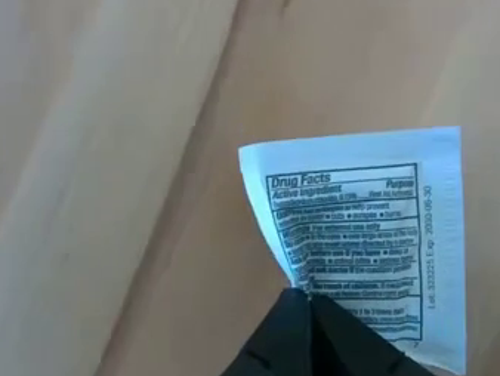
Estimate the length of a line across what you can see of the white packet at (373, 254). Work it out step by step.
Actual size: about 4.2 cm
Endpoints: (277, 260), (463, 250)
Apparent size = sqrt((463 - 277)^2 + (260 - 250)^2) = 186 px
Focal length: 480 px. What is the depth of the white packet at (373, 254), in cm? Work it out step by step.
Distance = focal length * actual size / apparent size = 480 * 4.2 / 186 = 10.8 cm
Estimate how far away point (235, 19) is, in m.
0.123
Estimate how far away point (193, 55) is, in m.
0.123
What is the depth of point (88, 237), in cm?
12.2
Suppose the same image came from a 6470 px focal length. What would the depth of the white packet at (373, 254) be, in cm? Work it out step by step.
Distance = focal length * actual size / apparent size = 6470 * 4.2 / 186 = 146.1 cm
